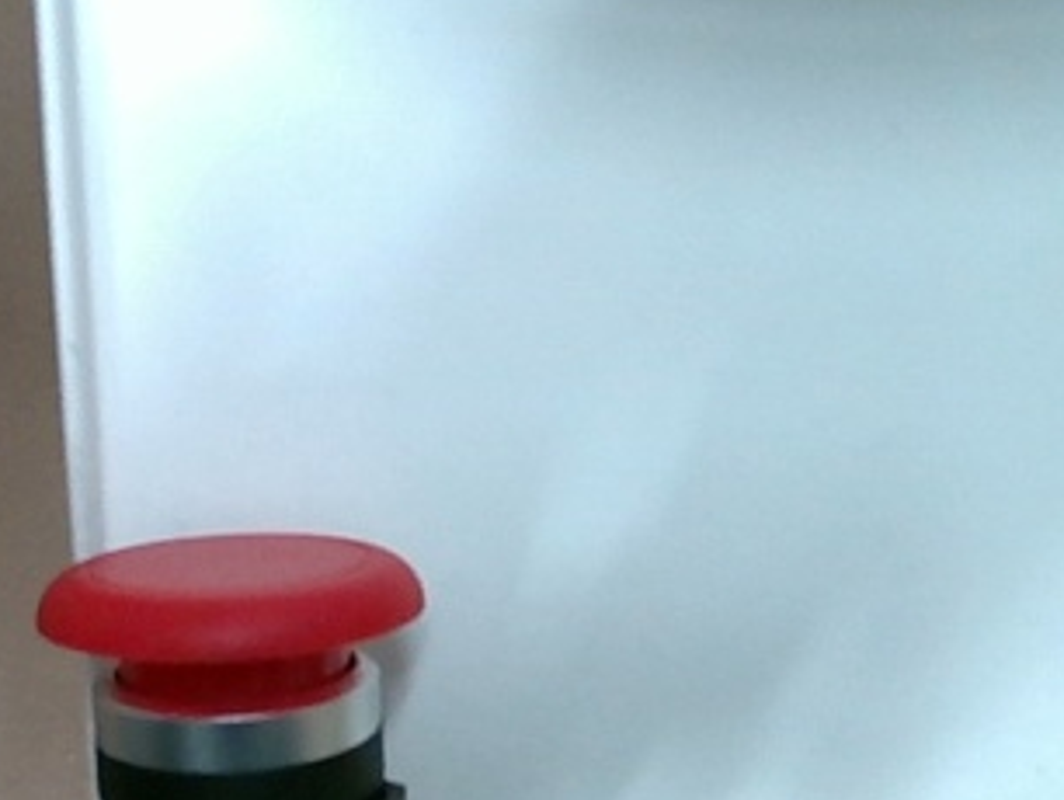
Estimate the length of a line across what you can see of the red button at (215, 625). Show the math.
True span ≈ 3.9 cm
Edge pixels: (51, 638), (418, 609)
Span in the image = √((418 − 51)² + (638 − 609)²) = 368 px
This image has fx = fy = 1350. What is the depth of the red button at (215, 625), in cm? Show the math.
Depth = focal length × true span ÷ span in the image = 1350 × 3.9 ÷ 368 = 14.3 cm
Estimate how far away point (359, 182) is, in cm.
16.0
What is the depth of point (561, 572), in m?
0.166
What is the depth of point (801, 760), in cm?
16.9
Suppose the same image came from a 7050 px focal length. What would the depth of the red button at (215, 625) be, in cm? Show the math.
Depth = focal length × true span ÷ span in the image = 7050 × 3.9 ÷ 368 = 74.7 cm
